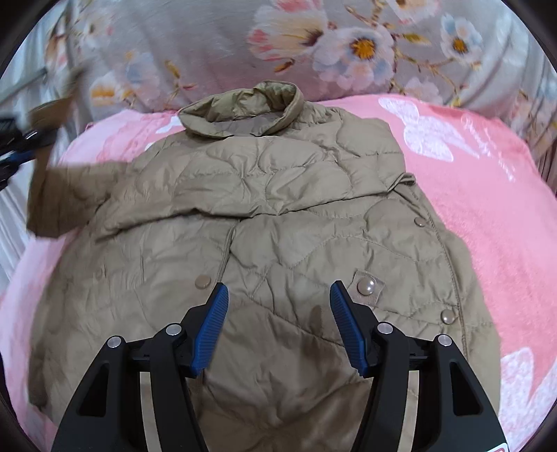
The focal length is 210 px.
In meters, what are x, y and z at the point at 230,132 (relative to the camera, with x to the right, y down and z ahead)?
(-0.090, -0.186, 0.365)

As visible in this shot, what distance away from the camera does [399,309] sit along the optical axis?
0.132 meters

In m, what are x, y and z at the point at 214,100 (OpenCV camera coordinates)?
(-0.129, -0.262, 0.356)

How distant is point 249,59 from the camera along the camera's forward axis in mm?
375

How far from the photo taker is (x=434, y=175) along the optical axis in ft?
0.837

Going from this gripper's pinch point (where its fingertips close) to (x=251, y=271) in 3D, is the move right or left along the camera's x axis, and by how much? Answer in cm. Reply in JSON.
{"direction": "left", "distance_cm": 2.3}

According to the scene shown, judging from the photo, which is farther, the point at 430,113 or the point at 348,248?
the point at 430,113

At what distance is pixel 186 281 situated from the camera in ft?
0.527

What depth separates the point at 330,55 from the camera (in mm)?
358

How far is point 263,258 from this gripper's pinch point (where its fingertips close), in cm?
4.8

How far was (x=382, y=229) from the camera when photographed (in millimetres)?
180

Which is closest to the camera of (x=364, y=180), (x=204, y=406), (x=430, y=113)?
(x=204, y=406)

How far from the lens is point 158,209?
23.1 cm

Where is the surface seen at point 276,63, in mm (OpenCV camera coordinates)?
(-6, -389, 386)

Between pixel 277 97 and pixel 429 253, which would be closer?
pixel 429 253

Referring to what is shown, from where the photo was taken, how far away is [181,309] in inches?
5.66

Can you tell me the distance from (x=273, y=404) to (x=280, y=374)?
0.072ft

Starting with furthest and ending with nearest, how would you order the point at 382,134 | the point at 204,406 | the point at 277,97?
the point at 277,97 → the point at 382,134 → the point at 204,406

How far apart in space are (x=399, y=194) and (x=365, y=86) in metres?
0.427

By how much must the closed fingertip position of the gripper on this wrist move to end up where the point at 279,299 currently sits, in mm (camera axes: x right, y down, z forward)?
(-1, 11, 18)

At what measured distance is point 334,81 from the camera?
43.1 centimetres

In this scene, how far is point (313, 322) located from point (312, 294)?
0.83 inches

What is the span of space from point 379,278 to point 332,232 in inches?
2.28

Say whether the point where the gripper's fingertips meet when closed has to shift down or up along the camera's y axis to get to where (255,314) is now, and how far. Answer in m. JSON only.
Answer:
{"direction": "down", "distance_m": 0.020}

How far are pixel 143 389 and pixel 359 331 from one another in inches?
6.04

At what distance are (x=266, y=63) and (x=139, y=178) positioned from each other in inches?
14.65

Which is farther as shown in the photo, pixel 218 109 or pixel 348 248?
pixel 218 109
